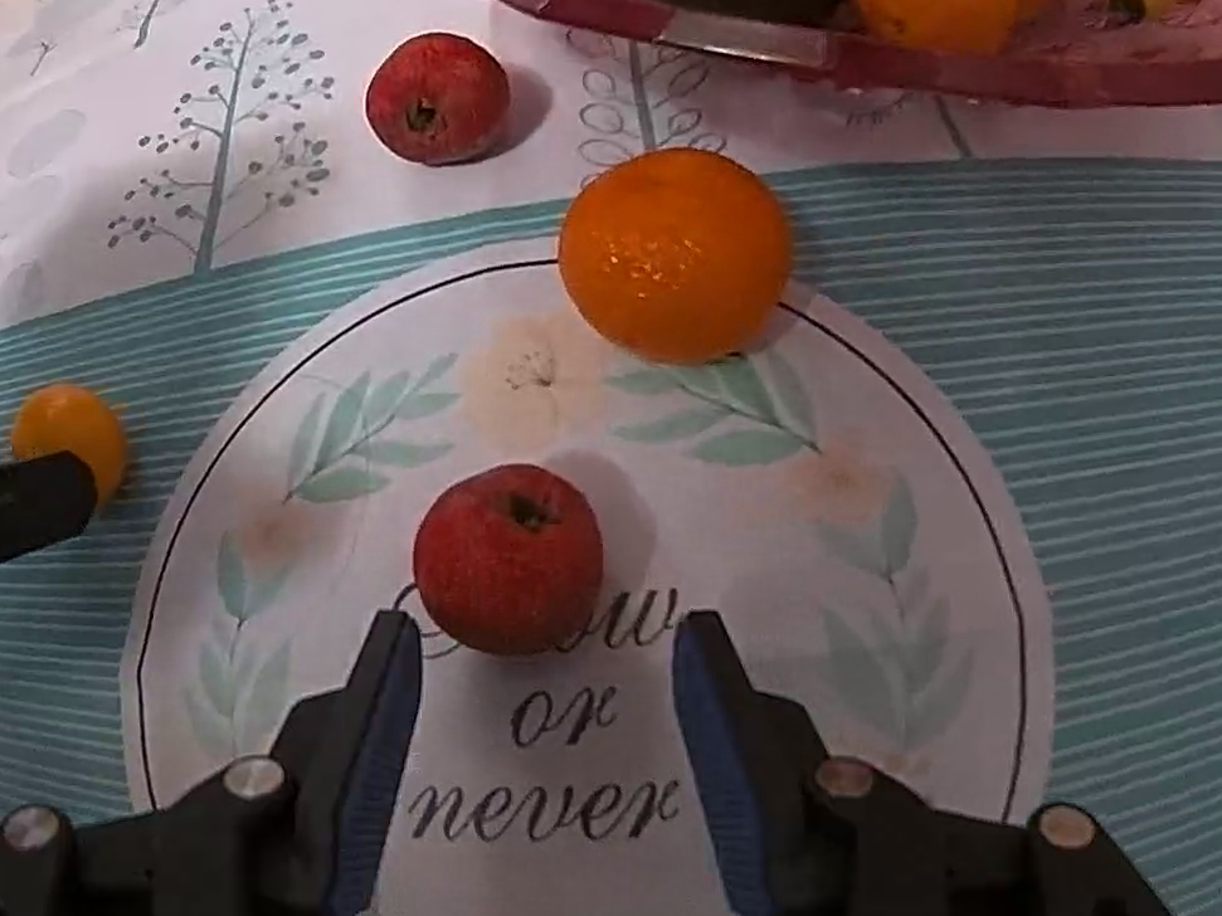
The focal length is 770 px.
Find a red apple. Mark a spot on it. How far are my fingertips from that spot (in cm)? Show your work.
Where the fingertips would meet: at (552, 641), depth ≈ 12.9 cm
Red apple: at (511, 555), depth ≈ 12.5 cm
Forward = object depth − fingertip depth = 12.5 − 12.9 = -0.4 cm
Right of the fingertips ≈ -0.7 cm
Down from the fingertips ≈ -1.6 cm
Straight-line distance = √(forward² + right² + down²) = √((-0.4)² + (-0.7)² + (-1.6)²) = 1.8 cm
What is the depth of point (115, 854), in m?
0.064
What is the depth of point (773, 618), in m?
0.139
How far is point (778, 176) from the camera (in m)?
0.174
